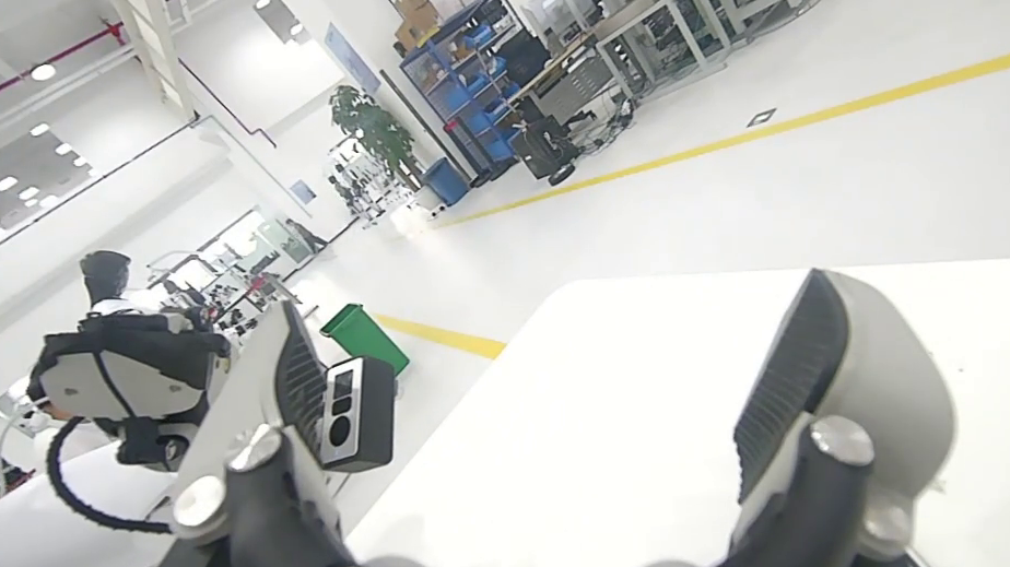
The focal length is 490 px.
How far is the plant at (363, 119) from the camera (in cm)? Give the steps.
Real size ≈ 138.1 cm
Edge pixels: (333, 91), (418, 171)
Size in pixels = √((418 − 333)² + (171 − 91)²) = 117 px
Depth = focal length × real size / size in pixels = 490 × 138.1 / 117 = 578.4 cm
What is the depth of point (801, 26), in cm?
309.5
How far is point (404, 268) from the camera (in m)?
5.034
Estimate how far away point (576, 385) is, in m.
0.530
